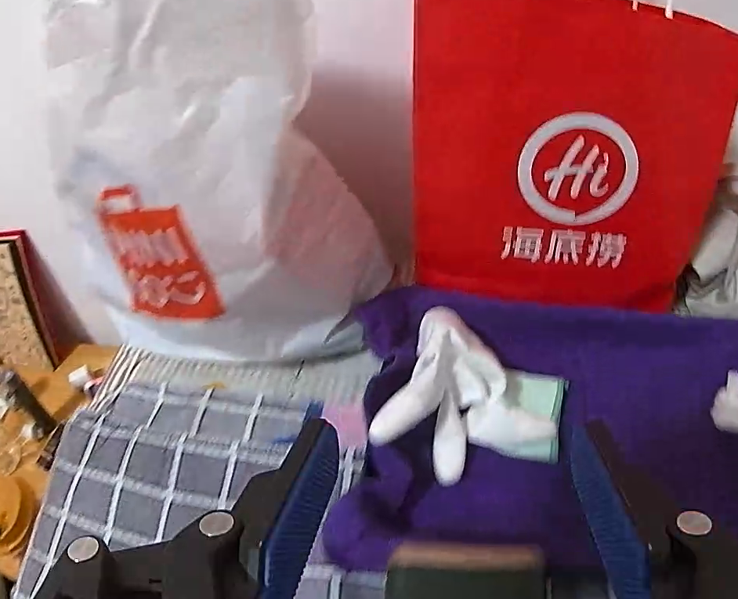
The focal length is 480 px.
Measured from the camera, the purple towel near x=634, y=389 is 33.9 centimeters away.
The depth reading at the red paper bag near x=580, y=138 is 28.1 centimeters.
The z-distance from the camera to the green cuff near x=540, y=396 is 33.2 centimeters.
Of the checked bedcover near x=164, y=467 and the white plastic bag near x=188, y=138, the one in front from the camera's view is the white plastic bag.
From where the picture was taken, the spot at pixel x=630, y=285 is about 35.1 centimeters away.
